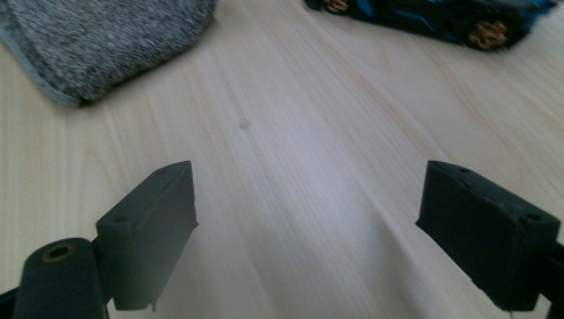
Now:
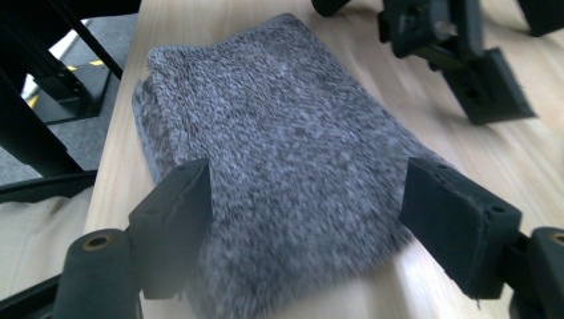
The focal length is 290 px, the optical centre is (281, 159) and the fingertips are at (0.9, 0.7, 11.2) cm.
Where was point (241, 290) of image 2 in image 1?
[71, 60]
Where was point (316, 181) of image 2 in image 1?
[126, 7]
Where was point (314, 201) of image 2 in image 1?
[127, 18]
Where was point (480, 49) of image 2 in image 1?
out of view
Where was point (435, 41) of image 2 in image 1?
out of view
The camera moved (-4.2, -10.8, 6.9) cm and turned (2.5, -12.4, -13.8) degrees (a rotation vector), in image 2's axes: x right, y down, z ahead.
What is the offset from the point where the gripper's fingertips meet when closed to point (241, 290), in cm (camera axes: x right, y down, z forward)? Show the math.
In image 1: (71, 60)
Lens distortion: small
Corrected for the turn = (71, 60) rotated by (-2.5, 12.4, 13.8) degrees = (180, 49)
Shift in y = 49 − 290 = -241 px
Pixels from centre = 49 − 159 = -110 px
Depth = (focal length × move down − pixels from centre × move ahead) / shift = (290 × (-10.8) − (-110) × 6.9) / (-241) = (-3132 − (-759)) / (-241) = -2373 / (-241) = 9.8 cm
Right of the camera = (x − centre x) × depth / focal length = (241 − 281) × 9.8 / 290 = -1.4 cm
Down from the camera = (y − centre y) × depth / focal length = (290 − 159) × 9.8 / 290 = 4.4 cm
Offset = (right, down, depth) − fingertips = (-1.4, 4.4, 9.8) − (0.9, 0.7, 11.2) = (-2.3, 3.7, -1.4) cm
Is that point where the fingertips would close? no
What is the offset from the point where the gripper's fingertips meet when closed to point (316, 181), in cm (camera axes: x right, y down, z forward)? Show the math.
In image 1: (126, 7)
Lens distortion: small
Corrected for the turn = (126, 7) rotated by (-2.5, 12.4, 13.8) degrees = (235, 11)
Shift in y = 11 − 181 = -170 px
Pixels from centre = 11 − 159 = -148 px
Depth = (focal length × move down − pixels from centre × move ahead) / shift = (290 × (-10.8) − (-148) × 6.9) / (-170) = (-3132 − (-1021.2)) / (-170) = -2110.8 / (-170) = 12.4 cm
Right of the camera = (x − centre x) × depth / focal length = (316 − 281) × 12.4 / 290 = 1.5 cm
Down from the camera = (y − centre y) × depth / focal length = (181 − 159) × 12.4 / 290 = 0.9 cm
Offset = (right, down, depth) − fingertips = (1.5, 0.9, 12.4) − (0.9, 0.7, 11.2) = (0.6, 0.2, 1.2) cm
Is that point where the fingertips would close? maybe
